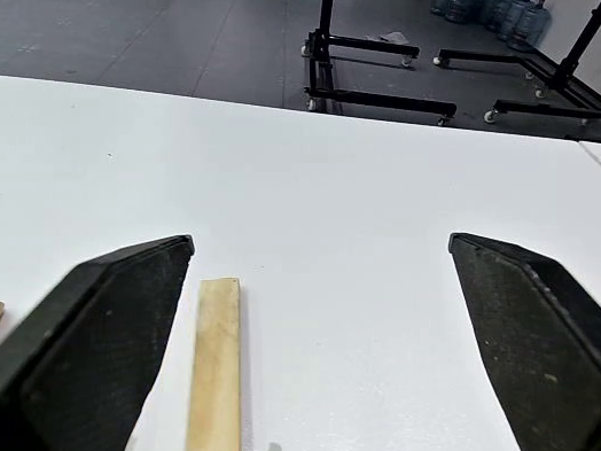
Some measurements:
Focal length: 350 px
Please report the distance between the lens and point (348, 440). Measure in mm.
About 180 mm from the camera.

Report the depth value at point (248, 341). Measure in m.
Around 0.214 m.

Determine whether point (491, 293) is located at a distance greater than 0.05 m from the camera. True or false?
True

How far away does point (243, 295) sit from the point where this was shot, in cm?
Approximately 23.7 cm.

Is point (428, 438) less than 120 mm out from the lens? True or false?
False

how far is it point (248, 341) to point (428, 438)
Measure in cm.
My estimate is 11.3 cm.

